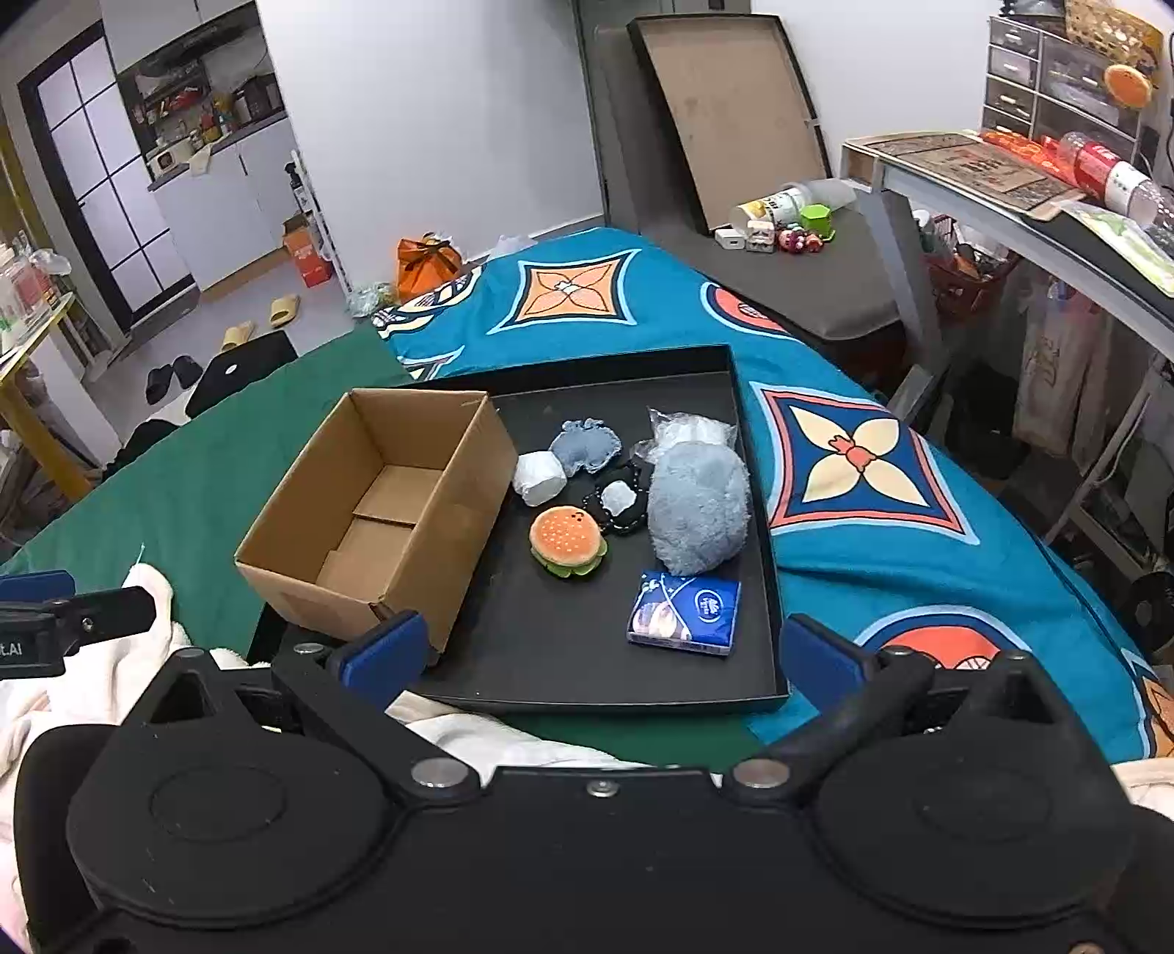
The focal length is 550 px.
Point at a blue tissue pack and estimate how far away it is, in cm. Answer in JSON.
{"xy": [690, 614], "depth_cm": 35.6}
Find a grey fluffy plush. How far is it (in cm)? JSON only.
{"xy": [698, 494], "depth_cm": 35.8}
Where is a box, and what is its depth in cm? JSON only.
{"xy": [376, 525], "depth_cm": 46.6}
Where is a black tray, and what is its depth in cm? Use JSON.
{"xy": [536, 641], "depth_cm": 38.3}
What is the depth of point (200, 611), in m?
0.439
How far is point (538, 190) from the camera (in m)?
1.632
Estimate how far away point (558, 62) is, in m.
1.341
